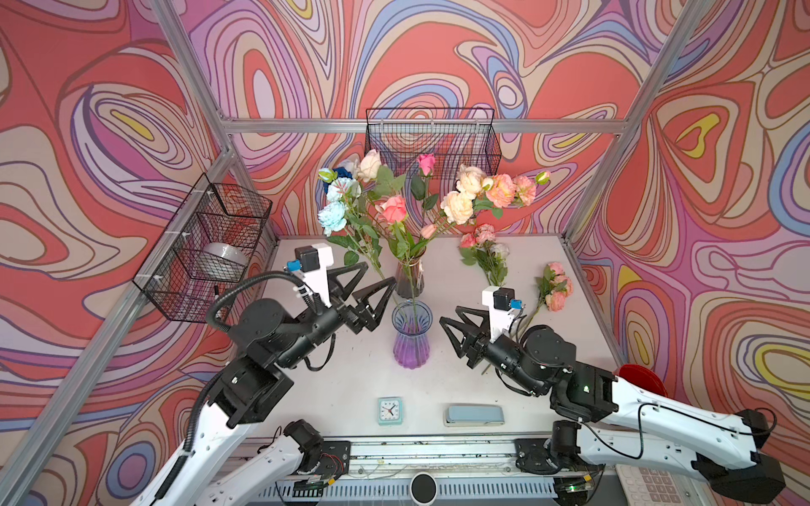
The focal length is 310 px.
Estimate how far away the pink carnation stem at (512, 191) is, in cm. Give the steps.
Endpoints: (473, 207), (550, 175)
Physical size ~ 18.6 cm
Size in pixels = sqrt((550 - 473)**2 + (207 - 175)**2) = 83 px
Depth = focal length * physical size / size in pixels = 310 * 18.6 / 83 = 69.5 cm
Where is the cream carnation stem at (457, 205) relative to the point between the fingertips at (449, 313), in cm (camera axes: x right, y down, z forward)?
3.2, -23.5, 10.2
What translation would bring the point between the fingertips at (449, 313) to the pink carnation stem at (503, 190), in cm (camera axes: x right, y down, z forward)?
13.8, -26.6, 9.2
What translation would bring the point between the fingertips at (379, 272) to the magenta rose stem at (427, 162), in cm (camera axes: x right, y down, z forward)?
9.8, -27.4, 25.3
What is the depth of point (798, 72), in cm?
53.6
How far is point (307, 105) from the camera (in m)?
0.90
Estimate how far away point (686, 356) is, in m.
0.75
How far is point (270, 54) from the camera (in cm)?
80.1
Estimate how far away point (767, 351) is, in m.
0.58
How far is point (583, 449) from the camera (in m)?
0.62
